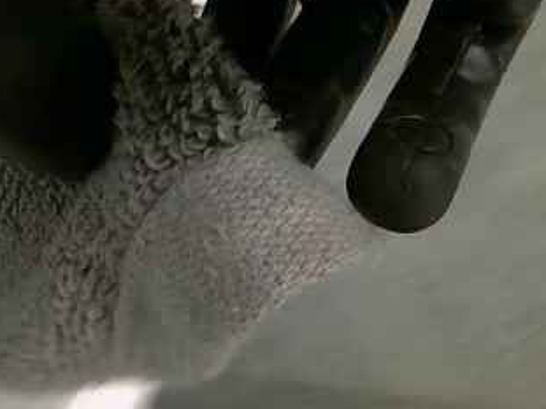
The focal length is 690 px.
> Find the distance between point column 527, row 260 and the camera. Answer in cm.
Maybe 70.5 centimeters.
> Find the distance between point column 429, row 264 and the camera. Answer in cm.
Maybe 72.9 centimeters.
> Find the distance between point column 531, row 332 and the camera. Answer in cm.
Maybe 74.6 centimeters.
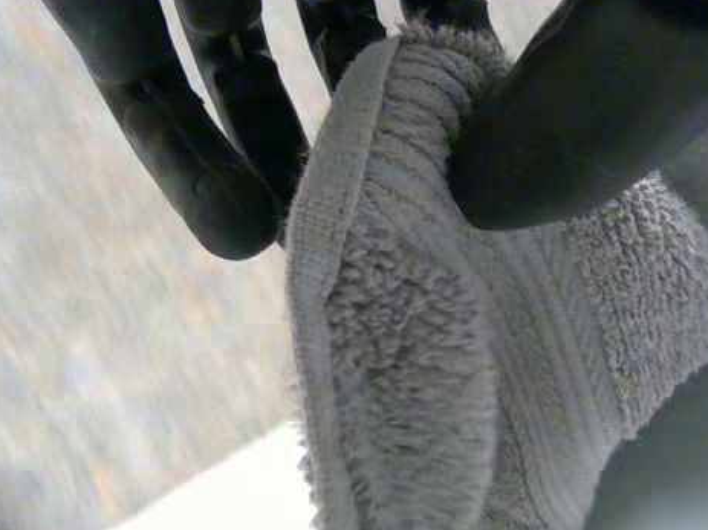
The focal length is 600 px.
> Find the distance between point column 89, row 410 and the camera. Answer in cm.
Maybe 59.6 centimeters.
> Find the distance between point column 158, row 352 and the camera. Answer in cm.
Maybe 60.1 centimeters.
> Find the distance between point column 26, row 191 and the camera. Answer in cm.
Maybe 56.7 centimeters.
